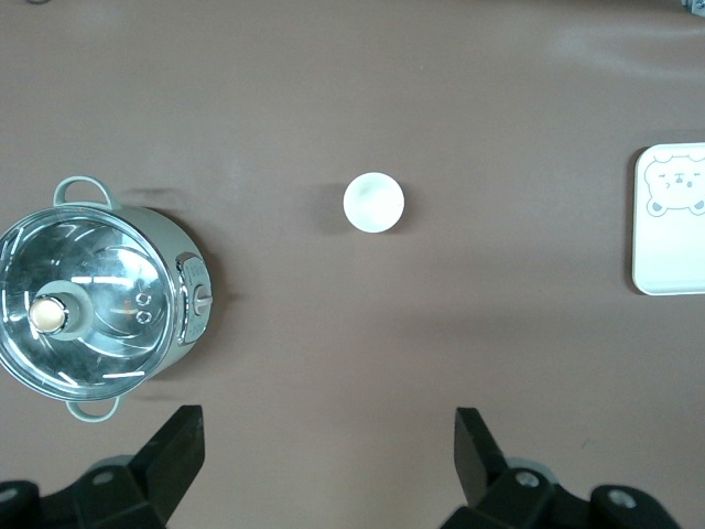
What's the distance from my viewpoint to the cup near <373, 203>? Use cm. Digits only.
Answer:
57.2
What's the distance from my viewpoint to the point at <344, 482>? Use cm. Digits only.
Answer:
67.9
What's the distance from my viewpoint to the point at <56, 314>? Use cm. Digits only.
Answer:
45.9
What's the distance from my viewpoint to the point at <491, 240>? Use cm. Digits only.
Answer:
63.8
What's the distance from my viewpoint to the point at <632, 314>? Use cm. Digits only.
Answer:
64.8
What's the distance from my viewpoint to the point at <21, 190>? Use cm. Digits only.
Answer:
63.3
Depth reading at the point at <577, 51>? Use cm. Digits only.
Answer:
61.0
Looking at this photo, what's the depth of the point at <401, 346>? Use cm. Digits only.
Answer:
65.5
